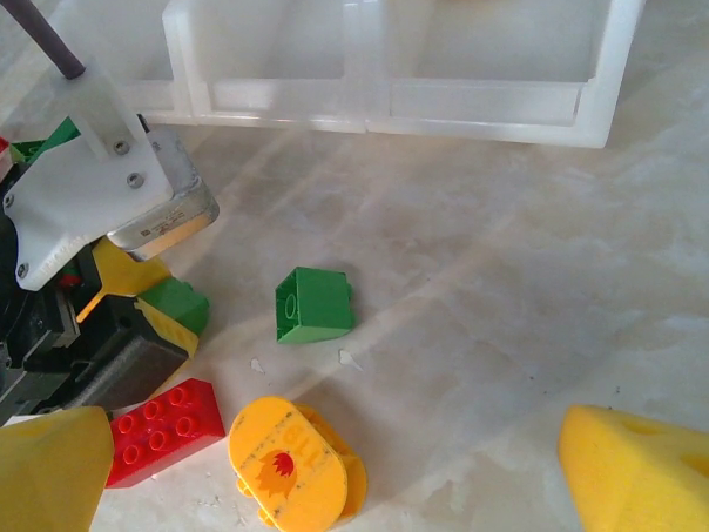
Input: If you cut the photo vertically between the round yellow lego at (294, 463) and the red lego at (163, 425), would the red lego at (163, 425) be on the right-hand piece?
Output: No
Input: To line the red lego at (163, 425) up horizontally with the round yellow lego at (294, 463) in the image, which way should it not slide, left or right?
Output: Left
